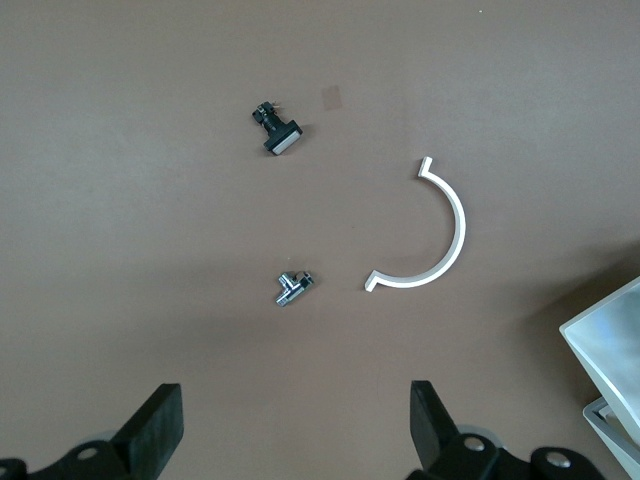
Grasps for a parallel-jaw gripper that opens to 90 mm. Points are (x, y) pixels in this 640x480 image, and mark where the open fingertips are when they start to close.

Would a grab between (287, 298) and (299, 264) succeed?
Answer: No

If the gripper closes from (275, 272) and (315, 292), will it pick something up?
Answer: Yes

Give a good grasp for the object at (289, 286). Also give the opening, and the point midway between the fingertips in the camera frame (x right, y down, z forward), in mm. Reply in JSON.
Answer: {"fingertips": [[277, 269], [302, 299]], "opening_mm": 56, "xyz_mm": [-47, 56, 546]}

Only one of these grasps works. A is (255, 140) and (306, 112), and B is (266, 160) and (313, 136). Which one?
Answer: A

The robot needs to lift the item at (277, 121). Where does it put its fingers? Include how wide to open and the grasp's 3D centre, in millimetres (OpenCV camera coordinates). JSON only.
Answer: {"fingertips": [[259, 155], [300, 112]], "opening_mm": 78, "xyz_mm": [-57, -146, 512]}

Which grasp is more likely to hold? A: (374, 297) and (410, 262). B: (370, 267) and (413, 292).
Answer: A

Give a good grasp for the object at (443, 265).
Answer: [[442, 244], [463, 254]]

